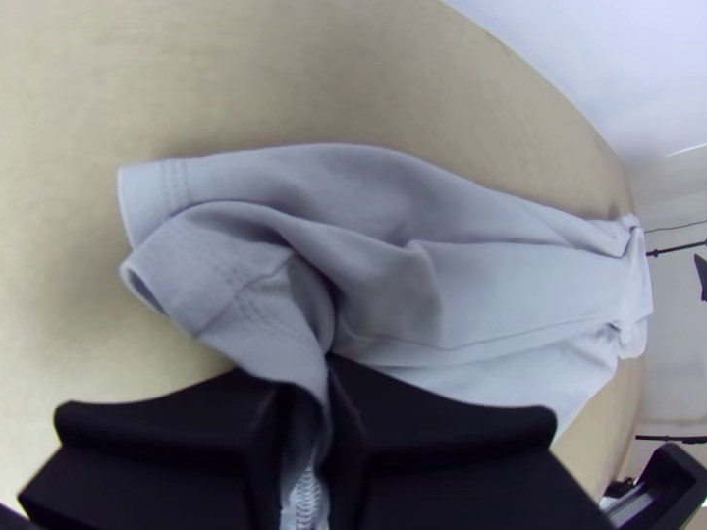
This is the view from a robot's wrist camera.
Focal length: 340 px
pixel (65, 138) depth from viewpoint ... 0.078 m
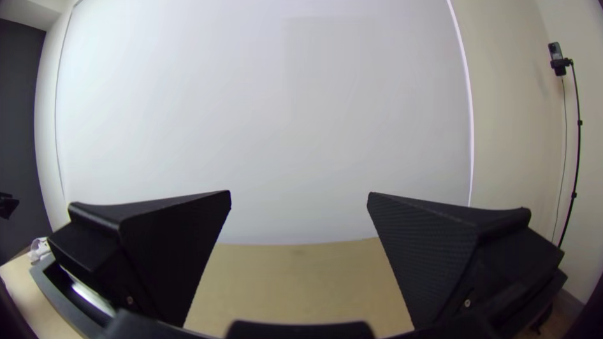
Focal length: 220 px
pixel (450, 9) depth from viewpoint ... 0.428 m
